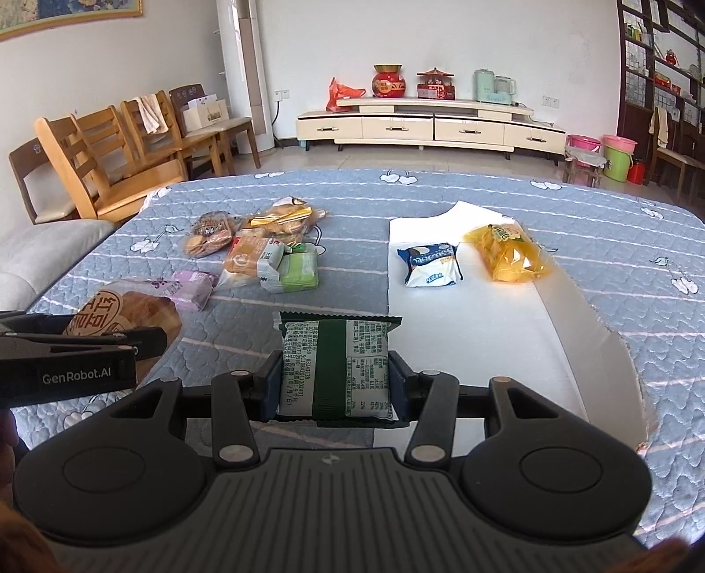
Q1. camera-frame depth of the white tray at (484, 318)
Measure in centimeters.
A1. 28.0 centimeters

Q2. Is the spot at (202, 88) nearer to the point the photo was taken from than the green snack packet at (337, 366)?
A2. Nope

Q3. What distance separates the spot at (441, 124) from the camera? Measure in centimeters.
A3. 228.0 centimeters

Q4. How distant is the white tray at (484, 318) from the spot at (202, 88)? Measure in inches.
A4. 107.6 inches

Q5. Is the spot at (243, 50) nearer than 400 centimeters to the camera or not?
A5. Yep

